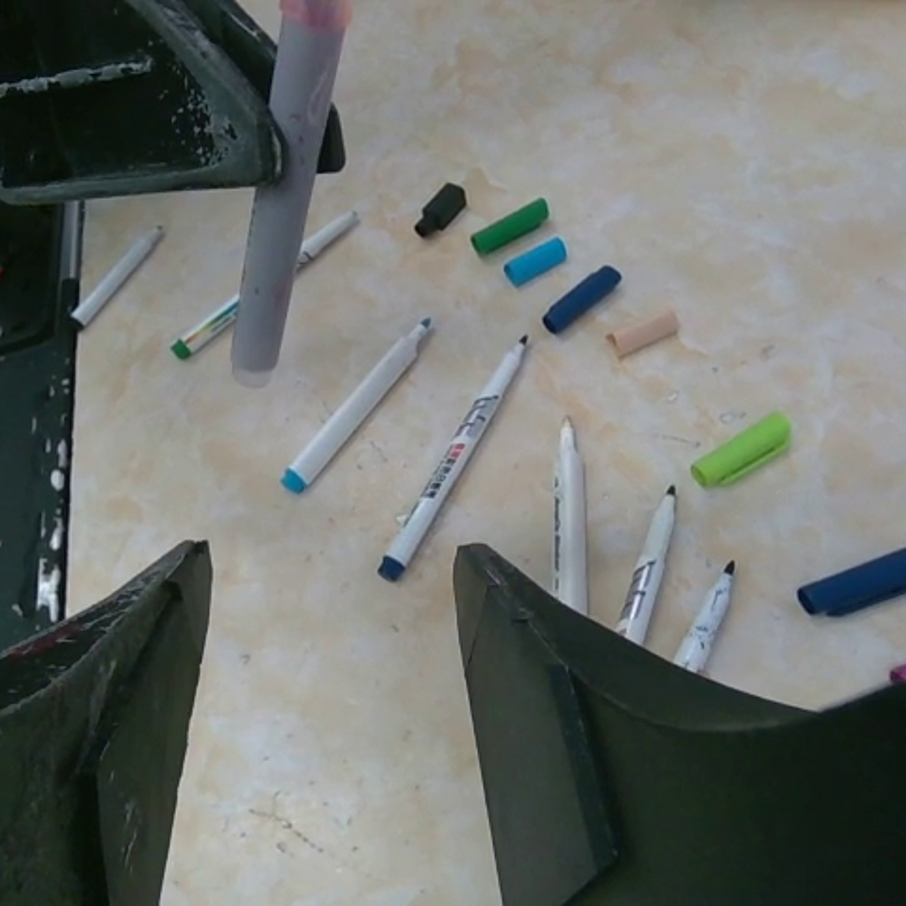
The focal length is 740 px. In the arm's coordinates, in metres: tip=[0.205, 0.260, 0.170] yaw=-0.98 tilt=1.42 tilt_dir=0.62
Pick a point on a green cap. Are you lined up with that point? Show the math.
Green cap: at (765, 438)
Spot straight below the gripper: (423, 724)
Error right in the picture: about 0.146 m
Error up in the picture: about 0.101 m
Picture right, in the arm's axes = (cos(yaw), sin(yaw)) = (cos(-0.98), sin(-0.98)) = (0.557, -0.830)
Picture up, in the arm's axes = (-sin(yaw), cos(yaw)) = (0.830, 0.557)
Move = error right * picture right + error up * picture up = 0.146 * (0.557, -0.830) + 0.101 * (0.830, 0.557) = (0.165, -0.065) m
Goal = tip + move = (0.205, 0.260) + (0.165, -0.065) = (0.370, 0.195) m
Distance to move = sqrt(0.165^2 + (-0.065)^2) = 0.177 m
Lined up (within 0.02 m)? 0.177 >= 0.02, so no
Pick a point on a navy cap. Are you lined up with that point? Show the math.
Navy cap: at (888, 576)
Spot straight below the gripper: (423, 724)
Error right in the picture: about 0.171 m
Error up in the picture: about 0.039 m
Picture right, in the arm's axes = (cos(yaw), sin(yaw)) = (cos(-0.98), sin(-0.98)) = (0.557, -0.830)
Picture up, in the arm's axes = (-sin(yaw), cos(yaw)) = (0.830, 0.557)
Move = error right * picture right + error up * picture up = 0.171 * (0.557, -0.830) + 0.039 * (0.830, 0.557) = (0.128, -0.120) m
Goal = tip + move = (0.205, 0.260) + (0.128, -0.120) = (0.333, 0.140) m
Distance to move = sqrt(0.128^2 + (-0.120)^2) = 0.175 m
Lined up (within 0.02 m)? 0.175 >= 0.02, so no
